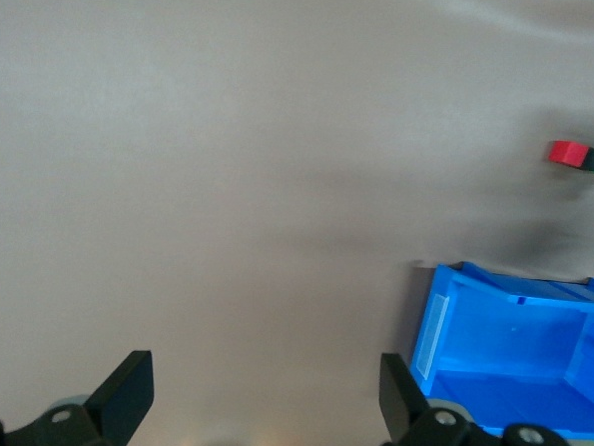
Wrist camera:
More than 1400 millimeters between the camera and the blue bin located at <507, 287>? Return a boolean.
False
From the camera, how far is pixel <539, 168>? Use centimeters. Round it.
69 centimeters.
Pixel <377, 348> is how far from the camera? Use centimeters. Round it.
72 centimeters.
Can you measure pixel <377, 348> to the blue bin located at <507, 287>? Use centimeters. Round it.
25 centimeters.
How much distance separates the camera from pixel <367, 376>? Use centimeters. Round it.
73 centimeters.
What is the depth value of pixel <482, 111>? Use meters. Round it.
0.65 meters.
